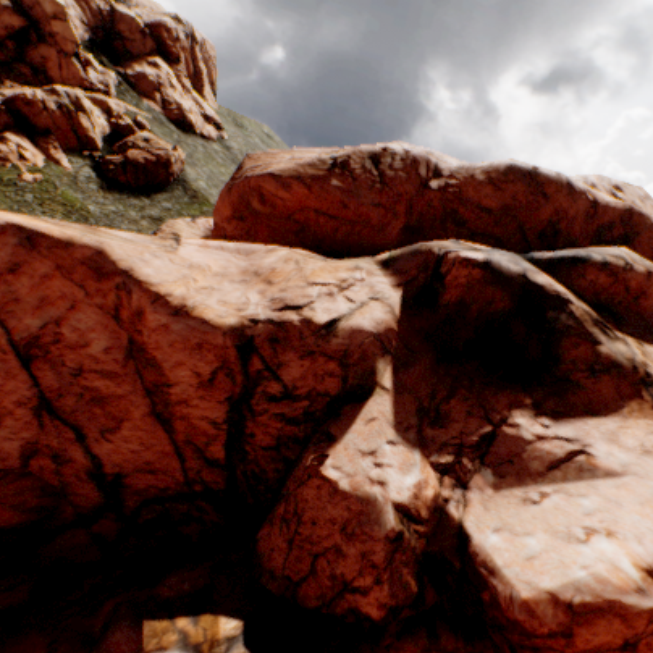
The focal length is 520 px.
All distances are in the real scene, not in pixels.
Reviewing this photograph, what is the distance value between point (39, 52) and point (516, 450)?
232ft

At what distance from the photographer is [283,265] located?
2079 cm

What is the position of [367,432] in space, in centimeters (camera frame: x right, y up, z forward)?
(123, -315, 1495)

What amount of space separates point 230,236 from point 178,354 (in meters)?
13.8

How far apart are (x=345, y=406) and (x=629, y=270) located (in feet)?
43.8

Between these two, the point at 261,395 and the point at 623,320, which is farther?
the point at 623,320

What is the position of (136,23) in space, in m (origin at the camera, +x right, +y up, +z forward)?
(-24.73, 39.90, 79.44)

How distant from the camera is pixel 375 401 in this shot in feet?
52.3

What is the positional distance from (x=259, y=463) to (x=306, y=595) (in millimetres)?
4944

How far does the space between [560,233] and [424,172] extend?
7.25m

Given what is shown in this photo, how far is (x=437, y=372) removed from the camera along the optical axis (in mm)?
17741

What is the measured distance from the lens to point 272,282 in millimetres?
19856

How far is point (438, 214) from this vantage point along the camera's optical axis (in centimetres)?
2456

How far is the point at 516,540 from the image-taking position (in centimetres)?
1206

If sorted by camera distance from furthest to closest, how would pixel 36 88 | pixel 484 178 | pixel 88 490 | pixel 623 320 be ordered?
pixel 36 88 → pixel 484 178 → pixel 623 320 → pixel 88 490

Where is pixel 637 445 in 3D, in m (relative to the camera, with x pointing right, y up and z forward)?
(9.42, -3.56, 14.31)

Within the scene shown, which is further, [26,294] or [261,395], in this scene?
[26,294]

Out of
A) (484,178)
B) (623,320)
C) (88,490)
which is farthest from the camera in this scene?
(484,178)

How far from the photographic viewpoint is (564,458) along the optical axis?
14.3 m

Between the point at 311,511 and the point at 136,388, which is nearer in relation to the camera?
the point at 311,511

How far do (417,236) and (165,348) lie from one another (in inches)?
526

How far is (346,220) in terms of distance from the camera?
25646 millimetres

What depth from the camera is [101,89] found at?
70692 mm
